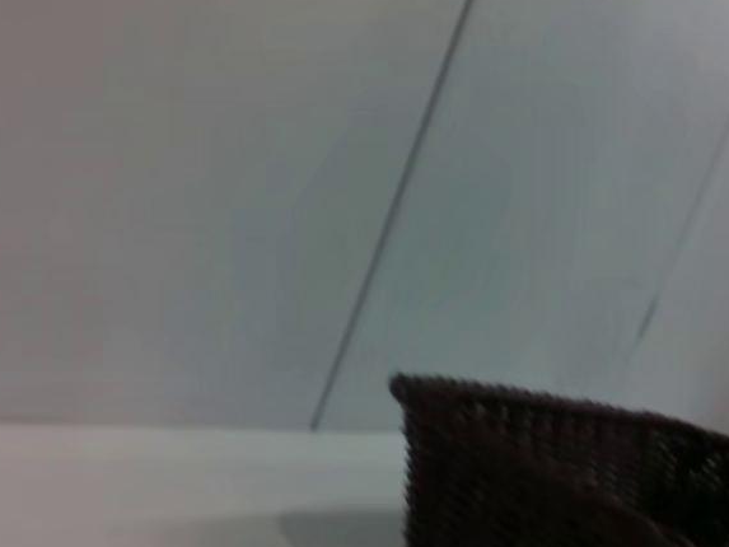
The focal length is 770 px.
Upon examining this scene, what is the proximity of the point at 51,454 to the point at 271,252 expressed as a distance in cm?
20.2

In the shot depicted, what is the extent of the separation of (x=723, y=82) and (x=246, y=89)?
1.637ft

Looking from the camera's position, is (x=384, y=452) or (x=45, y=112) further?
(x=384, y=452)

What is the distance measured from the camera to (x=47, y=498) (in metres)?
0.457

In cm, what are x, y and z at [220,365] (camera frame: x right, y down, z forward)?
(-10.9, 7.0, 58.6)

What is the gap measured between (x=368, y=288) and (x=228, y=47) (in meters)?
0.226

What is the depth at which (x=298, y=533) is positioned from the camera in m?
0.517

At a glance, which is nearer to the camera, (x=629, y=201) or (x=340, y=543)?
(x=340, y=543)

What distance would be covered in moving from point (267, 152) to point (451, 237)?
0.192 m

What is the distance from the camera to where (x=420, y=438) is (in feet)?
1.432

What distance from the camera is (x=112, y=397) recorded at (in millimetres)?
546

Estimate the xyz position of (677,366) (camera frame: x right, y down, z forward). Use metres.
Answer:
(0.361, 0.108, 0.918)

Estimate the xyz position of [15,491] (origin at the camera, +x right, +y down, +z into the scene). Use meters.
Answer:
(-0.204, 0.128, 0.453)

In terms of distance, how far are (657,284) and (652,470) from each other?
29.4 cm

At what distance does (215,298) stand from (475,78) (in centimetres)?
26.3

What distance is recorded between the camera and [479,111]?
624 mm

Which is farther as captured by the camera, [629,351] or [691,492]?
[629,351]

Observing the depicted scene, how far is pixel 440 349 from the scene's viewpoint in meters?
0.703

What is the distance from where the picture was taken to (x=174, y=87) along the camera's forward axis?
1.604ft

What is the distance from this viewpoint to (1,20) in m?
0.429

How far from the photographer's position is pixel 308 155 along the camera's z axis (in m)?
0.558
